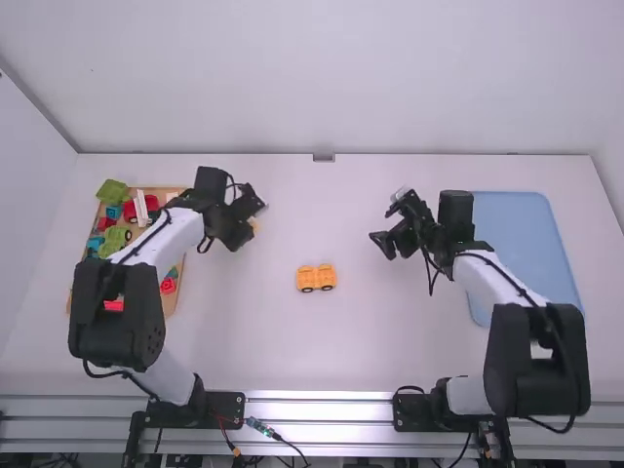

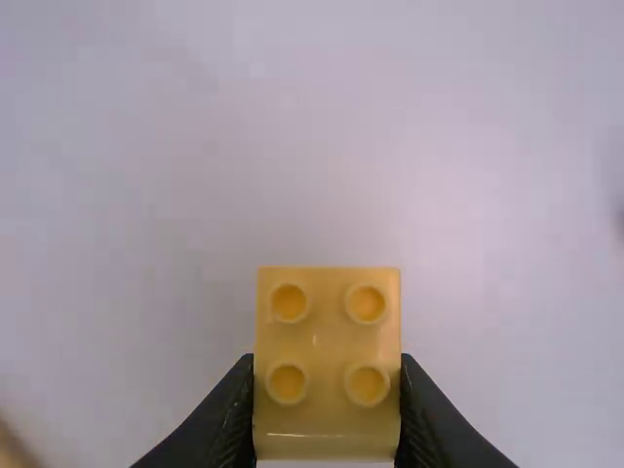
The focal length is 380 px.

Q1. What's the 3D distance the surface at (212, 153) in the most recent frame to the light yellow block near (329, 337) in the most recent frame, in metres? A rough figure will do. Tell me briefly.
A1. That's roughly 0.14 metres.

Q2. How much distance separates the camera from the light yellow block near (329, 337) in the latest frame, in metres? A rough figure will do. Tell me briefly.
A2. 0.08 metres, roughly.

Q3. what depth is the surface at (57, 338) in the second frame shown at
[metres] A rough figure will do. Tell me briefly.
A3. Roughly 0.20 metres.

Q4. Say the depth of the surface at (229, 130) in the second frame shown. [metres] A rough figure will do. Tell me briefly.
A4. 0.19 metres or so.

